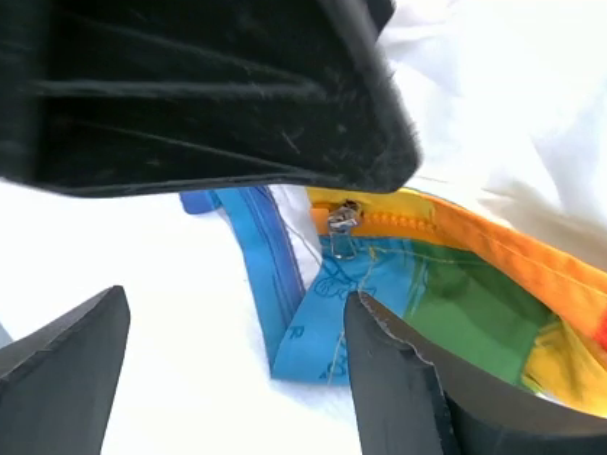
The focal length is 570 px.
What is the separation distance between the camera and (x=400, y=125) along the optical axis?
4.40 inches

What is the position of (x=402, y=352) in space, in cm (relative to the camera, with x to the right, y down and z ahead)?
(1.7, 2.2, 9.9)

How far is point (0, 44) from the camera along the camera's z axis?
7.0 cm

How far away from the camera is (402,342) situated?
105mm

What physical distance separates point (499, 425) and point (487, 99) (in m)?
0.176

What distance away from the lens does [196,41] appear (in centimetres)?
9.1

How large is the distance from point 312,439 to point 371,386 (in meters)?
0.119

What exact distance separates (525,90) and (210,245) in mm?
137

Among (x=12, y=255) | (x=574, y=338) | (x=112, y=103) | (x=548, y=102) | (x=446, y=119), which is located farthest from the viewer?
(x=12, y=255)

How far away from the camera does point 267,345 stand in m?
0.233

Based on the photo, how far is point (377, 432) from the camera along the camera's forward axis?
113 mm

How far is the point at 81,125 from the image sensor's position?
0.100 m

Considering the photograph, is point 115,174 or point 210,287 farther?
point 210,287

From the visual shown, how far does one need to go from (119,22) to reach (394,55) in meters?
0.157

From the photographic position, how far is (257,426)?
231 mm

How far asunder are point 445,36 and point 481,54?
15 mm

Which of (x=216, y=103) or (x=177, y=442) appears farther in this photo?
(x=177, y=442)

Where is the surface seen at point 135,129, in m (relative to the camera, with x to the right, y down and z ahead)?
(-0.032, -0.018, 0.104)

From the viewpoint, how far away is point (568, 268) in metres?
0.156

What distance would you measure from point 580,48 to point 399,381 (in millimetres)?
153

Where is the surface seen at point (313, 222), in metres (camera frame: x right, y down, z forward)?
(0.004, -0.002, 0.237)

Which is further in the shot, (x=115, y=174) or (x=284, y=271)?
(x=284, y=271)

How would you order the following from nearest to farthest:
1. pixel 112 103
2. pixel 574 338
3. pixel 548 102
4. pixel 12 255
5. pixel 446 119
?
pixel 112 103, pixel 574 338, pixel 548 102, pixel 446 119, pixel 12 255
